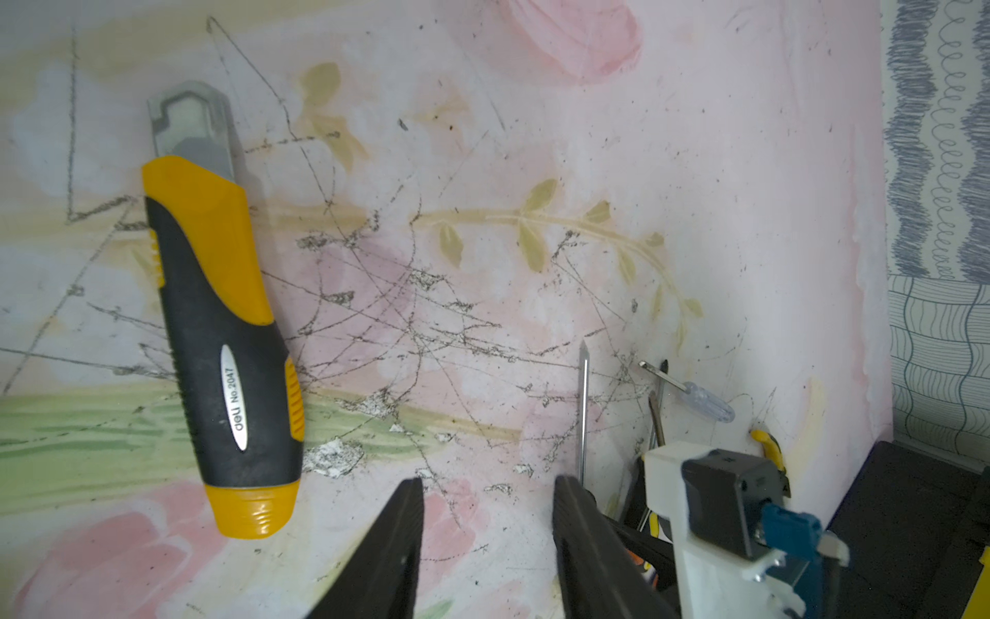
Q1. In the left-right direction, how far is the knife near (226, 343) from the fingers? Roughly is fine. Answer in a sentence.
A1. The sideways correction needed to align the end effector with the knife is 10 centimeters left.

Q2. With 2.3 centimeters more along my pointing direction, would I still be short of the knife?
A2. Yes.

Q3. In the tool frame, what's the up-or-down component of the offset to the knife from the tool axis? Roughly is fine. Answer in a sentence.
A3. Looking through the wrist camera, the vertical separation between the gripper's forward line and the knife is 2 centimeters up.

